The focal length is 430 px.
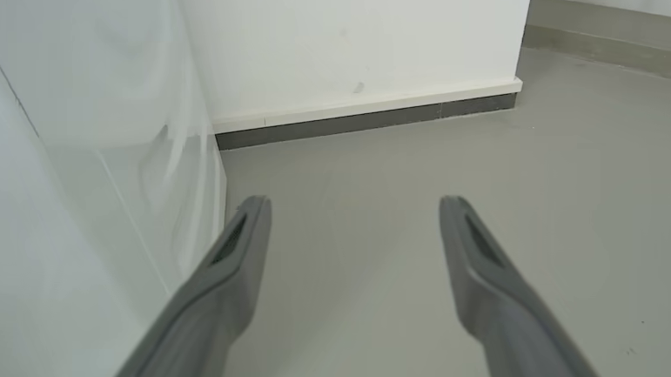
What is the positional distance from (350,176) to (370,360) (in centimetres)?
39.3

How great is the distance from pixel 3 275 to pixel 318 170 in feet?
2.081

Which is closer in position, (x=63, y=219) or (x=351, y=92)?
(x=63, y=219)

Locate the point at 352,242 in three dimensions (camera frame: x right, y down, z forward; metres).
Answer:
(0.028, 0.092, 0.741)

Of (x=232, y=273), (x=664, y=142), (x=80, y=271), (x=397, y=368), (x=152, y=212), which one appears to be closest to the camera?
(x=232, y=273)

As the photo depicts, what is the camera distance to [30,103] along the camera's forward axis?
24.2 centimetres

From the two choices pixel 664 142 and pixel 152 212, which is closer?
pixel 152 212

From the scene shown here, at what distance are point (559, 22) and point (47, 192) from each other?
144.6 centimetres

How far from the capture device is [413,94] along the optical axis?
0.946 metres

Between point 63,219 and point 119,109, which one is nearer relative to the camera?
point 63,219

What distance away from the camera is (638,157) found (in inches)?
33.87

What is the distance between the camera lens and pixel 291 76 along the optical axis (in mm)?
891

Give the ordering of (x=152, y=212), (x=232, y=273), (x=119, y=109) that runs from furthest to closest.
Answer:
(x=152, y=212)
(x=119, y=109)
(x=232, y=273)

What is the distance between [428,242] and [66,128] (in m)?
0.573

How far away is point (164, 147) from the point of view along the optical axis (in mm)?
492

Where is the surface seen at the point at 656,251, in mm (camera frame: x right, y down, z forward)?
(523, 102, 679)

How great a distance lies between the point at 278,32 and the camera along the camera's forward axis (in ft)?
2.727

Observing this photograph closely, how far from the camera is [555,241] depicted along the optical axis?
0.711 meters

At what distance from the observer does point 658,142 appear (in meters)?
0.892

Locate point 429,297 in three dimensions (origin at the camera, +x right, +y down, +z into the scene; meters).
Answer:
(0.141, 0.164, 0.647)

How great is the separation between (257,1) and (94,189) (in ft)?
1.952

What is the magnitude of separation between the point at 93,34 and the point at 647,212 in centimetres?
86.5

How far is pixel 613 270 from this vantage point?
659mm
